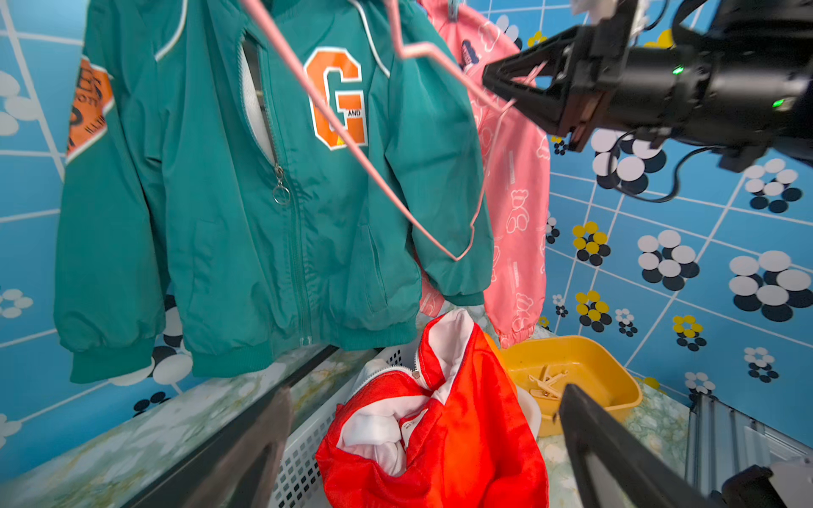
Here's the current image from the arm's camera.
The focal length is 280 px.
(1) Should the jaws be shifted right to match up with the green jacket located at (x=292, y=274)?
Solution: no
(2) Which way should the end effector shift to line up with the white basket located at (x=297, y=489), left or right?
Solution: left
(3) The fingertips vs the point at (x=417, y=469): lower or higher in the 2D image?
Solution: higher
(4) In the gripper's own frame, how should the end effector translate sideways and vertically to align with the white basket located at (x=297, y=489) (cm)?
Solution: left: 16.7 cm, down: 37.2 cm
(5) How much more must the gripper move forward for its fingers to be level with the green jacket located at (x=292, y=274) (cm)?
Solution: approx. 25.9 cm
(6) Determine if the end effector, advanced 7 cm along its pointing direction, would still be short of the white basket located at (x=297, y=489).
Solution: yes
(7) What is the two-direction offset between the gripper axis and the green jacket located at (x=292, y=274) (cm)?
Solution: left: 17.1 cm, down: 12.4 cm
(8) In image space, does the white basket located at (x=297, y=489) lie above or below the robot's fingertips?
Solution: below
